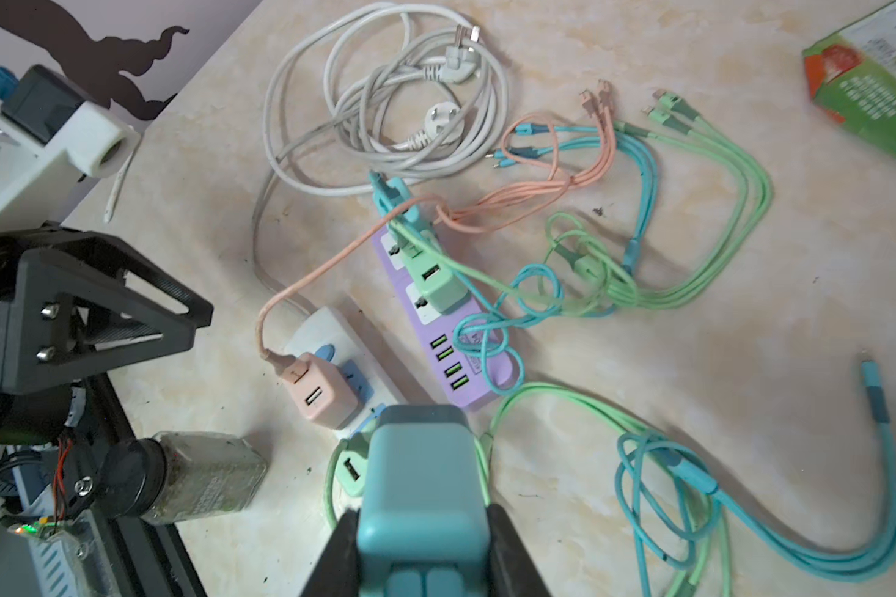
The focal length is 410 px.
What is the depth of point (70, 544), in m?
0.366
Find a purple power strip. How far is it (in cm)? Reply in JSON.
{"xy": [453, 367], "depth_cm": 28.3}
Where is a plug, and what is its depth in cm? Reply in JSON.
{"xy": [315, 382], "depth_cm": 26.2}
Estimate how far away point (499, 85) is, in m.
0.383
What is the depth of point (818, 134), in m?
0.285
